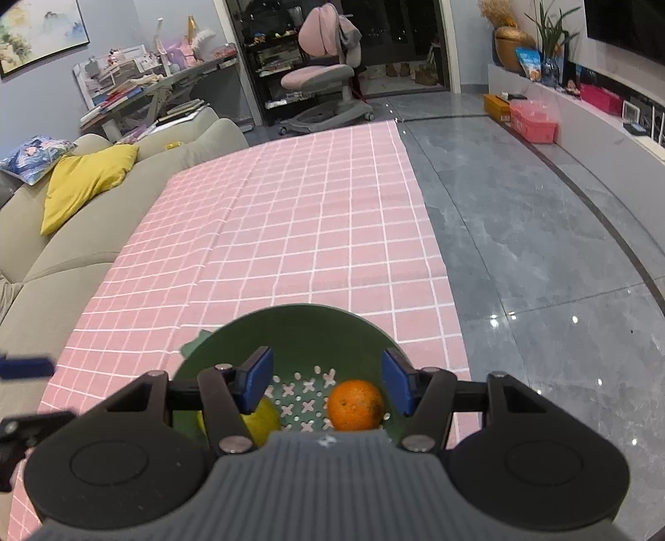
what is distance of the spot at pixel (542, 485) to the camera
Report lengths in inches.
approx. 1.5 in
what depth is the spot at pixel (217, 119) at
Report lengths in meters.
approx. 1.334 m
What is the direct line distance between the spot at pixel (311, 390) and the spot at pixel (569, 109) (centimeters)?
approx. 182.1 cm
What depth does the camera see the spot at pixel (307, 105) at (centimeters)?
approx. 221.9 cm
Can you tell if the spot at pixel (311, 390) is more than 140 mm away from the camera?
yes
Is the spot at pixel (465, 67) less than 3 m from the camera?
yes
